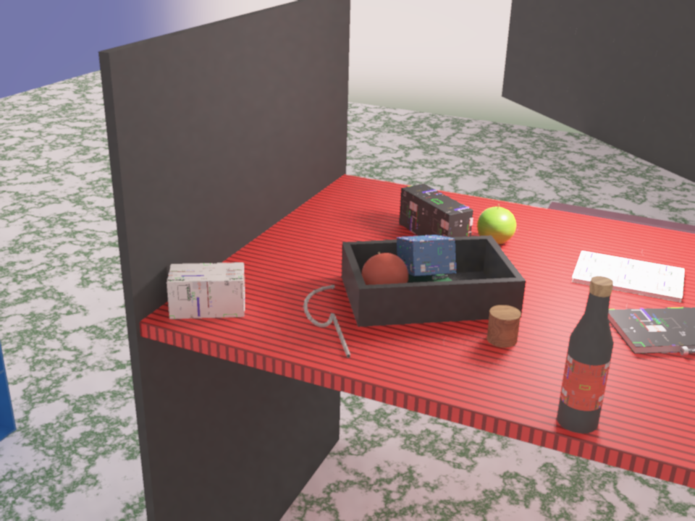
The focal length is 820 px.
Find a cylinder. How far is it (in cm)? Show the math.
Position in the image: (503, 325)
Edges: (501, 347), (506, 305)
Size in the image = √((506 - 501)² + (347 - 305)²) = 42 px
Real size ≈ 7.2 cm
Depth = focal length × real size / size in the image = 820 × 7.2 / 42 = 140.6 cm
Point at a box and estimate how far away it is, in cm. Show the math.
Position in the image: (206, 290)
Edges: (168, 291), (244, 289)
Size in the image = √((244 - 168)² + (291 - 289)²) = 76 px
Real size ≈ 13.1 cm
Depth = focal length × real size / size in the image = 820 × 13.1 / 76 = 141.3 cm
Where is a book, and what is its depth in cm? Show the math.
Position in the image: (632, 276)
Edges: (576, 267), (682, 285)
Size in the image = √((682 - 576)² + (285 - 267)²) = 108 px
Real size ≈ 20.1 cm
Depth = focal length × real size / size in the image = 820 × 20.1 / 108 = 152.6 cm
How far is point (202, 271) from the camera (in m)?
1.451
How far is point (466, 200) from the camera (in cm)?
200.7
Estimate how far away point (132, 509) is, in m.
2.243
